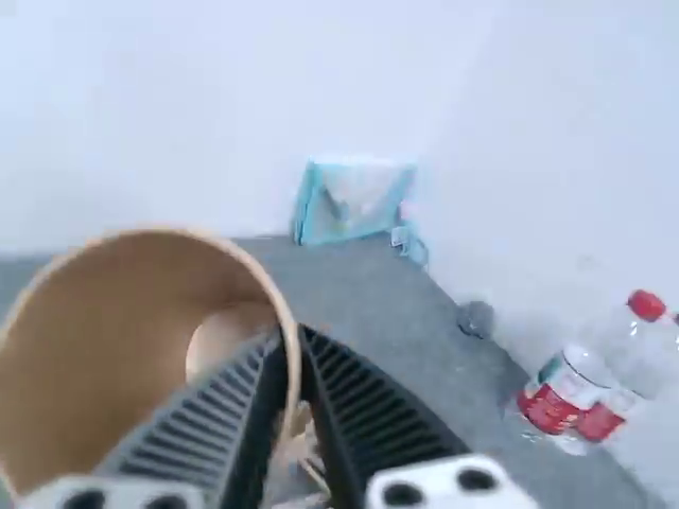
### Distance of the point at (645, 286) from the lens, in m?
~0.554 m.

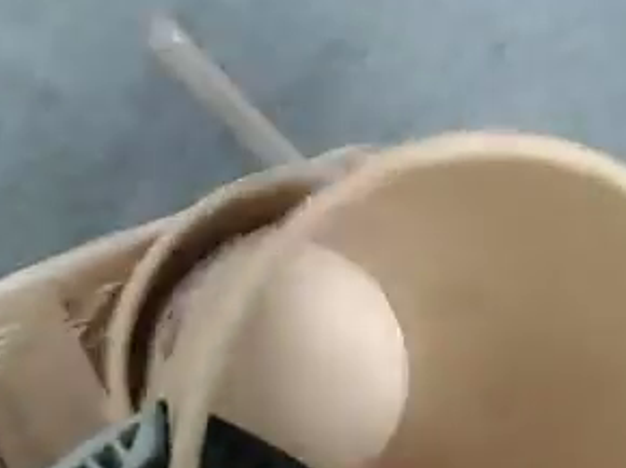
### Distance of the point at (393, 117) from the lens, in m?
~0.328 m.

